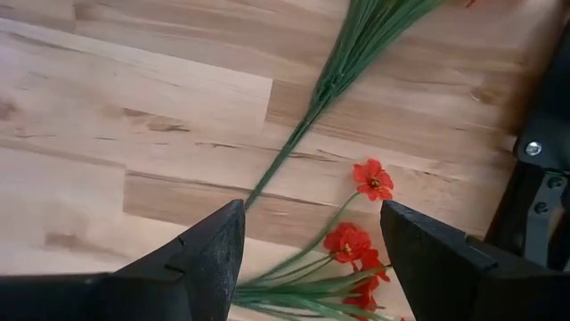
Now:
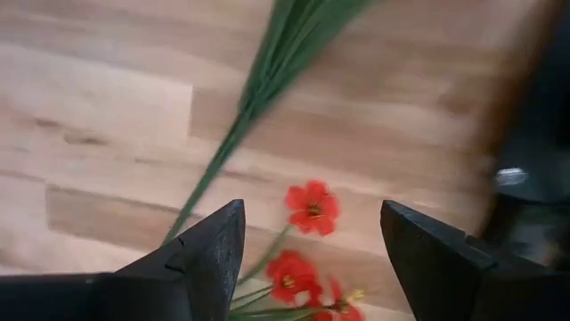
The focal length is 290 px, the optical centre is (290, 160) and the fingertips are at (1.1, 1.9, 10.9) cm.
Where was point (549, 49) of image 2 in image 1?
[558, 51]
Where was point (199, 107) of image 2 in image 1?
[276, 98]
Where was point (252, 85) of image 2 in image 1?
[327, 79]
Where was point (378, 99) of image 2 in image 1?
[426, 90]
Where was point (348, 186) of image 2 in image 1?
[400, 163]
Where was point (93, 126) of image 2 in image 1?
[176, 115]
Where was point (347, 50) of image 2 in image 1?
[402, 50]
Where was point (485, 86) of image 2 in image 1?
[510, 81]
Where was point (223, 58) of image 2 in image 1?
[301, 57]
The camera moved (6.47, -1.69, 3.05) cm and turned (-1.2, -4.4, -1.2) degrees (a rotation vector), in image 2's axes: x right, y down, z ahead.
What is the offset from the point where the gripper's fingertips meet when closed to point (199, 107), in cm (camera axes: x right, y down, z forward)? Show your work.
In image 1: (276, 98)
Lens distortion: small
With the camera's turn undone = (276, 98) rotated by (1.2, 4.4, 1.2) degrees = (300, 92)
Disparity in x = 300 − 199 = 101 px
Pixels from centre = 300 − 290 = 10 px
Depth = (focal length × move right − pixels from centre × move ahead) ÷ disparity = (290 × 6.47 − 10 × 3.05) ÷ 101 = (1876.3 − 30.5) ÷ 101 = 1845.8 ÷ 101 = 18.3 cm
Right of the camera = (x − centre x) × depth ÷ focal length = (199 − 290) × 18.3 ÷ 290 = -5.7 cm
Down from the camera = (y − centre y) × depth ÷ focal length = (107 − 160) × 18.3 ÷ 290 = -3.3 cm
From the fingertips = (right, down, depth) − fingertips = (-5.7, -3.3, 18.3) − (1.1, 1.9, 10.9) = (-6.8, -5.2, 7.4) cm
Between the fingers? no
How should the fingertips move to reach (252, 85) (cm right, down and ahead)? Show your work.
In image 1: (327, 79)
Lens distortion: small
With the camera's turn undone = (327, 79) rotated by (1.2, 4.4, 1.2) degrees = (352, 72)
Disparity in x = 352 − 252 = 100 px
Pixels from centre = 352 − 290 = 62 px
Depth = (focal length × move right − pixels from centre × move ahead) ÷ disparity = (290 × 6.47 − 62 × 3.05) ÷ 100 = (1876.3 − 189.1) ÷ 100 = 1687.2 ÷ 100 = 16.9 cm
Right of the camera = (x − centre x) × depth ÷ focal length = (252 − 290) × 16.9 ÷ 290 = -2.2 cm
Down from the camera = (y − centre y) × depth ÷ focal length = (85 − 160) × 16.9 ÷ 290 = -4.4 cm
From the fingertips = (right, down, depth) − fingertips = (-2.2, -4.4, 16.9) − (1.1, 1.9, 10.9) = (-3.3, -6.3, 6.0) cm
Between the fingers? no
